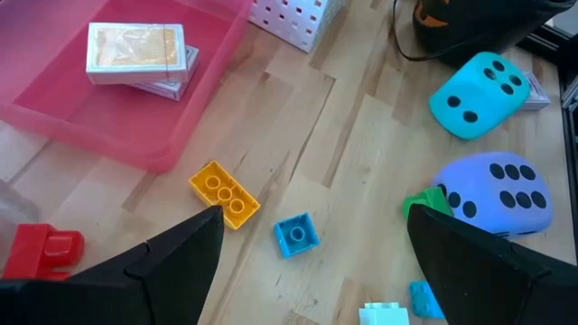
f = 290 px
Q: Compared to the pink plastic tray located at x=55, y=107, is the soft purple die located at x=495, y=191 more to the left or to the right in this photo?
A: Right
Q: Holding the yellow rectangular brick located at x=225, y=193 in place, does the gripper have to shift left to align with it horizontally?
A: Yes
Q: Which vertical direction in the image should the gripper move in to avoid contact with the small blue square plastic brick located at x=296, y=236?
A: Up
Q: Where the small blue square plastic brick located at x=296, y=236 is the reference, is the pink plastic tray located at x=55, y=107 right or left of it in the photo?
A: Left
Q: In this image, which way should the gripper move vertically to get farther from the pink plastic tray located at x=55, y=107? Answer up or down.
A: Down
Q: Take the small blue square plastic brick located at x=296, y=236 as the reference point: in the frame, is the soft teal die located at x=477, y=81 up or down from it?
A: Up
Q: Is the soft teal die located at x=477, y=81 located left or right of the gripper in the camera view?
A: Right
